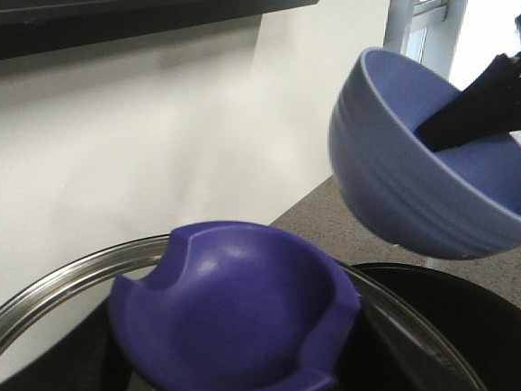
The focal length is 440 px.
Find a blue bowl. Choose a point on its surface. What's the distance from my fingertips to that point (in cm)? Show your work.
Where the fingertips would meet: pixel (238, 324), depth ≈ 11.6 cm
Blue bowl: pixel (238, 324), depth ≈ 11.1 cm
Ahead = object depth - fingertip depth = 11.1 - 11.6 = -0.5 cm
Right of the fingertips ≈ 0.0 cm
Down from the fingertips ≈ -0.2 cm
Distance = sqrt(ahead^2 + right^2 + down^2) = sqrt((-0.5)^2 + 0.0^2 + (-0.2)^2) = 0.5 cm
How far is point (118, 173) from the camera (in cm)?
37.1
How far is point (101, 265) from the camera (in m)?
0.187
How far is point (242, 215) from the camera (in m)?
0.569
